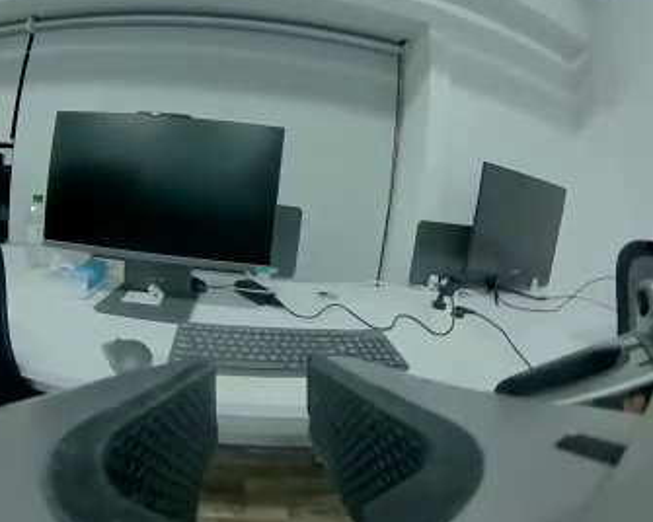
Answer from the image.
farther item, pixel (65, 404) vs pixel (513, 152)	pixel (513, 152)
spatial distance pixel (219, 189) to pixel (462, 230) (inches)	35.1
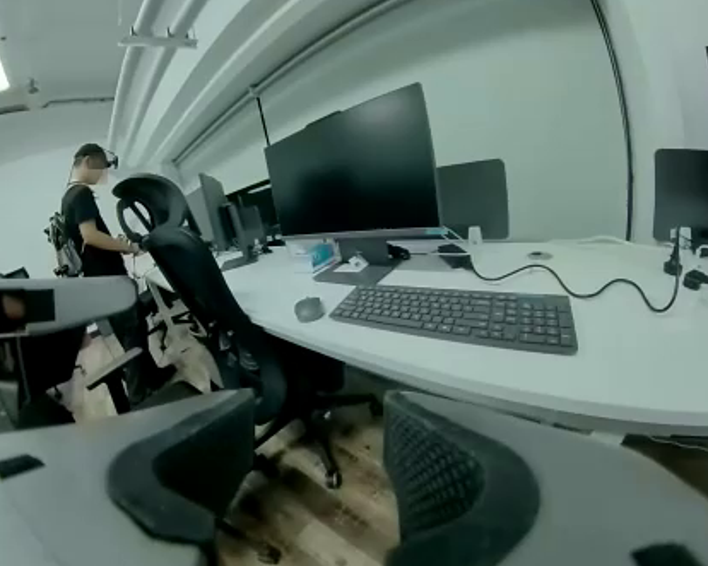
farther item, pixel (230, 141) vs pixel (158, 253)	pixel (230, 141)
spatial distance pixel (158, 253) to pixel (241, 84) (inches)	53.6
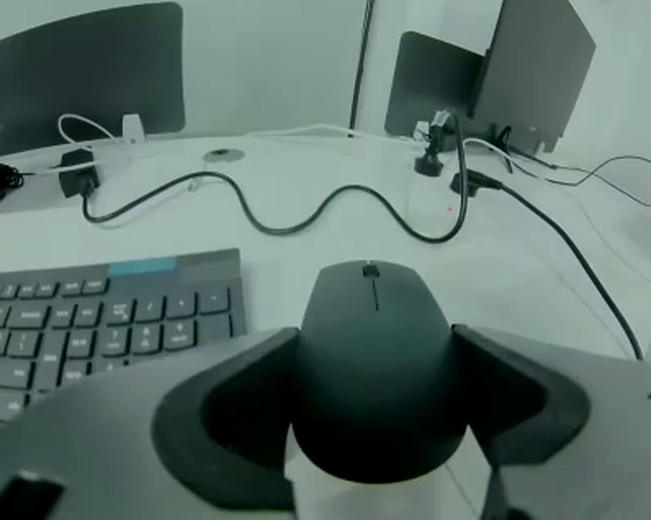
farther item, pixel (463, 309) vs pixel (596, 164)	pixel (596, 164)
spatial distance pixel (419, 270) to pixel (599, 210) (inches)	21.0
